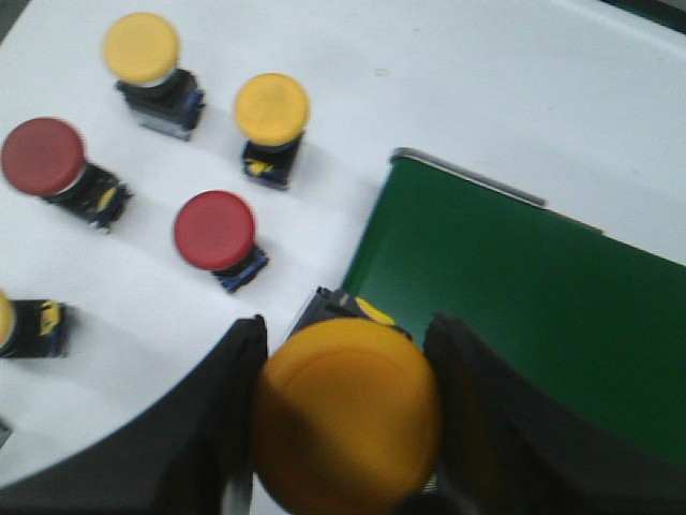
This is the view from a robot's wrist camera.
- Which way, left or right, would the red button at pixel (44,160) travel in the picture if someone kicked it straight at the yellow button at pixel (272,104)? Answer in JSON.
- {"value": "right"}
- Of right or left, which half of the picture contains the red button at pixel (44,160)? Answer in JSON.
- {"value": "left"}
